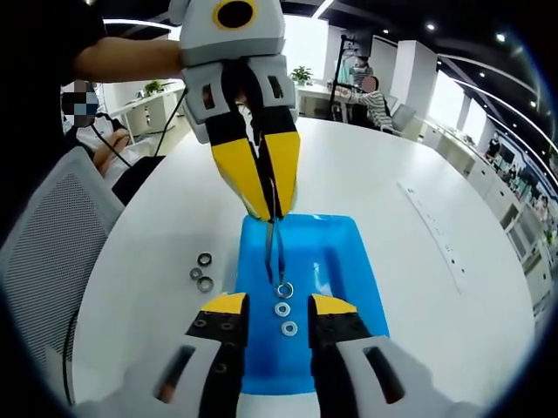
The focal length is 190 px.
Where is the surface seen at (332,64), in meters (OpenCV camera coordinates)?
(1.123, -3.204, 2.883)

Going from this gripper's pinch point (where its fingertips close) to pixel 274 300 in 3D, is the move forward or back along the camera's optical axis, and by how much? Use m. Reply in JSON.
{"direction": "forward", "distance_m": 0.051}

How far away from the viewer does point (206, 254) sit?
0.210m

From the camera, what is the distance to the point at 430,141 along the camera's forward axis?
2036 mm

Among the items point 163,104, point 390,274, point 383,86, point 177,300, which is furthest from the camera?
point 383,86

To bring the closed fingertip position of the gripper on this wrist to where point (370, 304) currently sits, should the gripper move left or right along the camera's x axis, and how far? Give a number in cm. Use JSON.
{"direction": "right", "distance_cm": 7.7}

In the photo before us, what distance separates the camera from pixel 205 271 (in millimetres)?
195

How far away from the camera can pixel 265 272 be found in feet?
0.658

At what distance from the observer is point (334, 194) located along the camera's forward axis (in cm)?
31.8

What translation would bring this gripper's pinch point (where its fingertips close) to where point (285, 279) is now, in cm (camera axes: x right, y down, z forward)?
(0.2, 1.2, 6.9)

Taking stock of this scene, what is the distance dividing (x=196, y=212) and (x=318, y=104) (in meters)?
2.836

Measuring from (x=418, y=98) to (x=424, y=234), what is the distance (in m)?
4.243

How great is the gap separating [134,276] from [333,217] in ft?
0.847

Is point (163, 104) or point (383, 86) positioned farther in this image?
point (383, 86)

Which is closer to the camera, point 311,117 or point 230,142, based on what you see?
point 230,142

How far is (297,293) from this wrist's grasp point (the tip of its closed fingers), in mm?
65

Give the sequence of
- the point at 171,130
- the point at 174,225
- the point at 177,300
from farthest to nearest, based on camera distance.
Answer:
1. the point at 171,130
2. the point at 174,225
3. the point at 177,300

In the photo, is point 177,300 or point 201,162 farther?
point 201,162

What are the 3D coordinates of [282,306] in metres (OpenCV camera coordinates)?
(0.002, 0.096, 0.171)

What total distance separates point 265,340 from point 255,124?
7.13 inches

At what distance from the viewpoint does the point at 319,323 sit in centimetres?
7.6

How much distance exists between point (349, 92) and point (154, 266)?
2.325m

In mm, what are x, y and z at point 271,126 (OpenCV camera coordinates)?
(-5, -51, 100)

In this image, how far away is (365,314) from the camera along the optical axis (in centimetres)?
14.0

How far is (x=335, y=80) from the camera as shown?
4.663ft

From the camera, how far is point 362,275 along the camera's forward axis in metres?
0.160

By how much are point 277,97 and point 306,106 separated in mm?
2976
